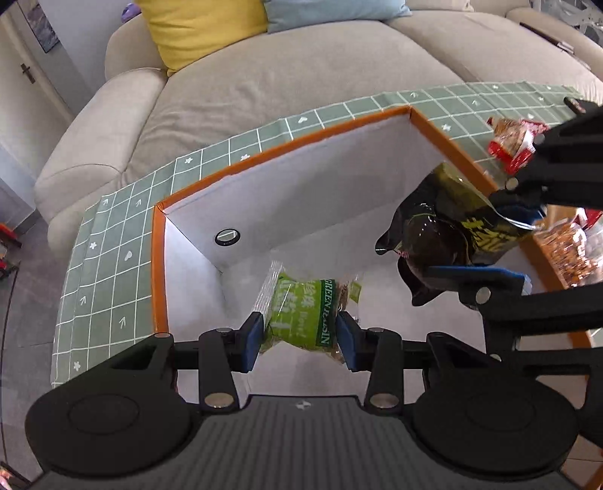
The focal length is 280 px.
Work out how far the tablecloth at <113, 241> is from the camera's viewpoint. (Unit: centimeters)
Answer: 35.1 cm
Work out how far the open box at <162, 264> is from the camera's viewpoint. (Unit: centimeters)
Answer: 16.4 cm
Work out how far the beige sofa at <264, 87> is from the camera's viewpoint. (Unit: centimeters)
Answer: 45.9 cm
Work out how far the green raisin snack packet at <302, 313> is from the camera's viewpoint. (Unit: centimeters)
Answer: 13.2 cm
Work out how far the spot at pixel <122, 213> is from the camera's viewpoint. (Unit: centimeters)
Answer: 37.9 cm
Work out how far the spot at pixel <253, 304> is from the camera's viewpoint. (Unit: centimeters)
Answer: 25.3 cm
